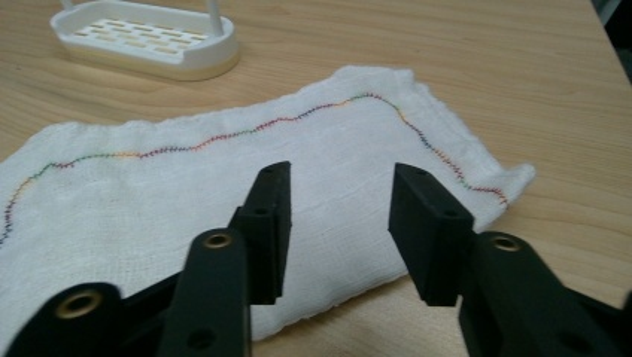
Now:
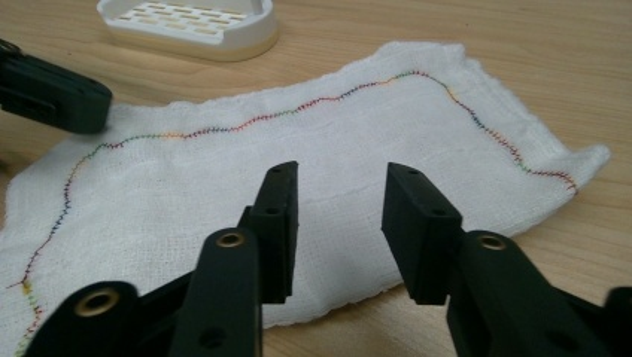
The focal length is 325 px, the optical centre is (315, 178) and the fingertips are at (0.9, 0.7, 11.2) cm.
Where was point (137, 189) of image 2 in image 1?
[88, 210]
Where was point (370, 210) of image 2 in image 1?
[324, 227]
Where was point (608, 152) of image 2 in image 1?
[534, 170]
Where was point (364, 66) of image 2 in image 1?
[321, 88]
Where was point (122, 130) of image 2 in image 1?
[73, 149]
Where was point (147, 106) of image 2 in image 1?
[101, 124]
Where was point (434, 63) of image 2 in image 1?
[386, 86]
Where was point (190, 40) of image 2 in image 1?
[149, 59]
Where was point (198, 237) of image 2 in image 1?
[152, 257]
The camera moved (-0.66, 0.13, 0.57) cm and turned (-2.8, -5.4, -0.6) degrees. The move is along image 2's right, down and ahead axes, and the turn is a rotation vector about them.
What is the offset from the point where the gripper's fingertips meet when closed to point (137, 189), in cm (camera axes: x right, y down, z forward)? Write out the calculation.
Same point in image 1: (88, 210)
Lens distortion: small
Corrected for the turn = (88, 210) rotated by (2.8, 5.4, 0.6) degrees = (131, 191)
Parallax in x = 131 - 137 = -6 px, too small to triangulate
Depth: about 16.2 cm
Right of the camera = (x - centre x) * depth / focal length = (137 - 315) * 16.2 / 325 = -8.9 cm
Down from the camera = (y - centre y) * depth / focal length = (189 - 178) * 16.2 / 325 = 0.5 cm
Offset = (right, down, depth) - fingertips = (-8.9, 0.5, 16.2) - (0.9, 0.7, 11.2) = (-9.8, -0.2, 5.0) cm
Is that point where the fingertips would close? no
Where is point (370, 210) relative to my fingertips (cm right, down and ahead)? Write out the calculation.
Same point in image 1: (324, 227)
Lens distortion: small
Corrected for the turn = (324, 227) rotated by (2.8, 5.4, 0.6) degrees = (354, 211)
Parallax in x = 354 - 370 = -16 px
Pixels from centre = 354 - 315 = 39 px
Depth = (focal length * move right - pixels from centre * move ahead) / parallax = (325 * (-0.66) - 39 * 0.57) / (-16) = (-214.5 - 22.23) / (-16) = -236.73 / (-16) = 14.8 cm
Right of the camera = (x - centre x) * depth / focal length = (370 - 315) * 14.8 / 325 = 2.5 cm
Down from the camera = (y - centre y) * depth / focal length = (210 - 178) * 14.8 / 325 = 1.5 cm
Offset = (right, down, depth) - fingertips = (2.5, 1.5, 14.8) - (0.9, 0.7, 11.2) = (1.6, 0.8, 3.6) cm
Is that point where the fingertips would close? no
